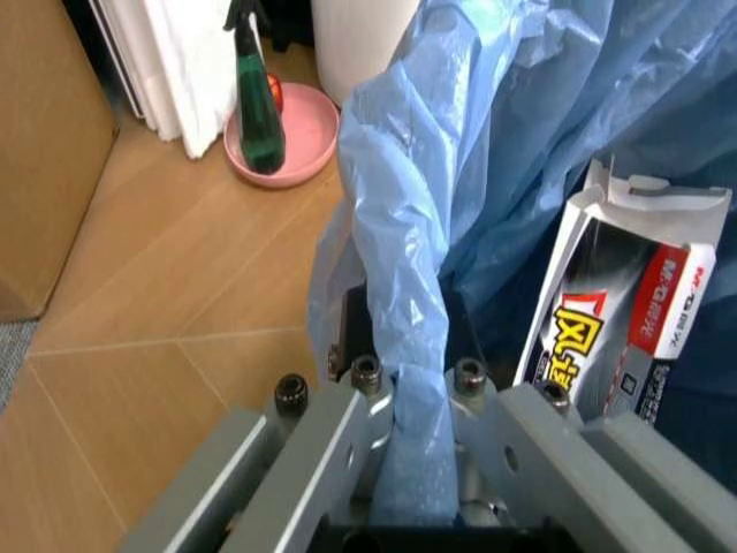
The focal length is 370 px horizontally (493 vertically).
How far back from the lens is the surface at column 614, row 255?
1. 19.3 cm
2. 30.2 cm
1. 19.3 cm
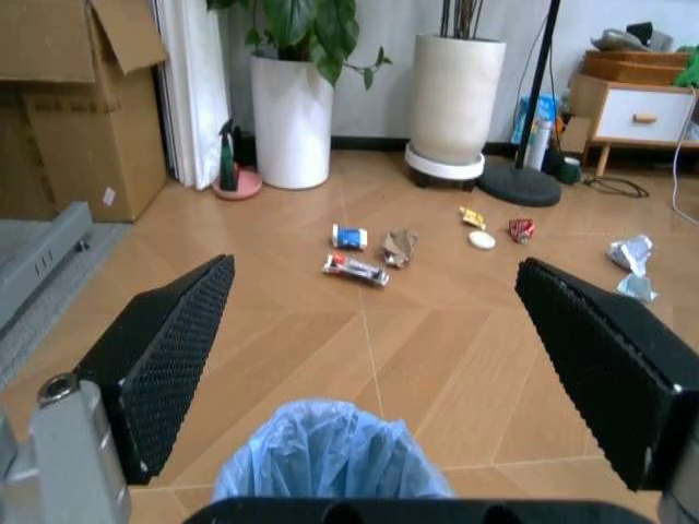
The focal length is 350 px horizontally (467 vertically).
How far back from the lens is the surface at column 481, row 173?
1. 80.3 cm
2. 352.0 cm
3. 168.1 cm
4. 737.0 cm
3. 168.1 cm
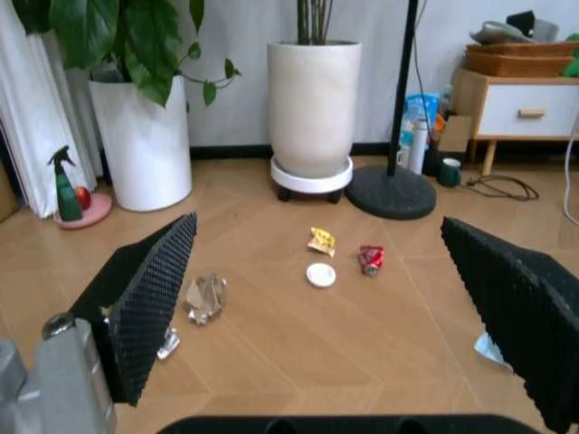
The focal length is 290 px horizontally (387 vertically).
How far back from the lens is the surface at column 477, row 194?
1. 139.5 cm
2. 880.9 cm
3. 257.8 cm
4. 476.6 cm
1. 139.5 cm
